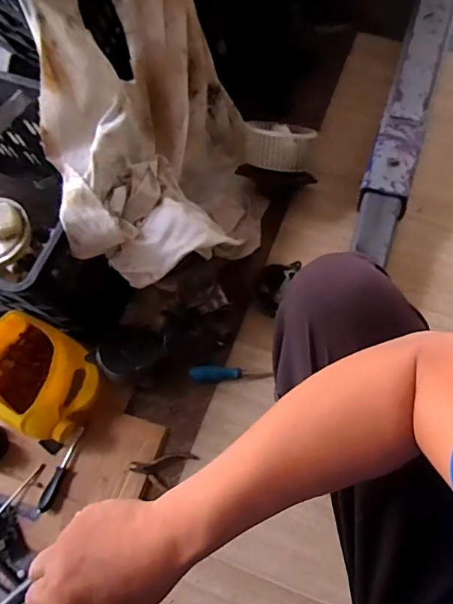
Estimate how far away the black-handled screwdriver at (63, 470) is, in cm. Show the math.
Opposite edges: (82, 427), (40, 514)
Actual size across the line of sight ≈ 17.0 cm
Apparent size = √((82 - 40)² + (514 - 427)²) = 97 px
Focal length ≈ 470 px
Distance from the camera = focal length · actual size / apparent size = 470 · 17.0 / 97 = 82.4 cm
